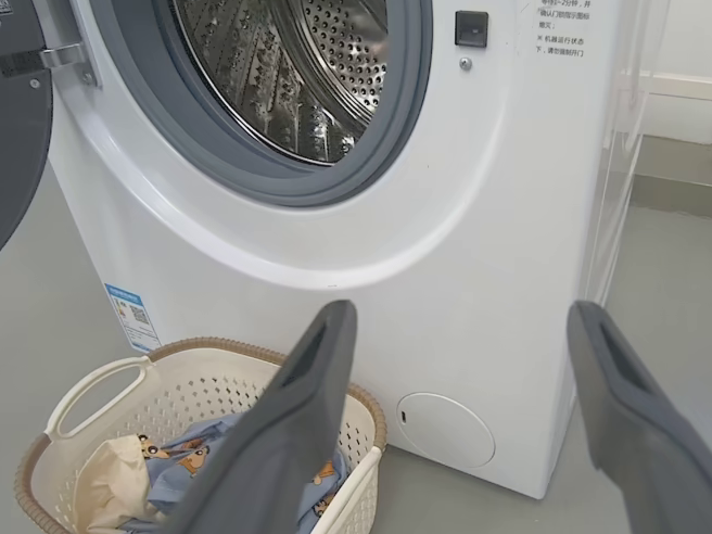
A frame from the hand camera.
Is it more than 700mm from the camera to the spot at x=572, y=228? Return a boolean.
False
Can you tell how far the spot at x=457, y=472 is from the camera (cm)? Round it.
I'd say 58cm.
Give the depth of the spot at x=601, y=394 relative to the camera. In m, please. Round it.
Its depth is about 0.08m.
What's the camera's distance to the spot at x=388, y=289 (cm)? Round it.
I'd estimate 46cm.
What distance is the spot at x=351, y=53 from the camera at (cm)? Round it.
Depth: 73cm.
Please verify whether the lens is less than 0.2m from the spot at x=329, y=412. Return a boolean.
True
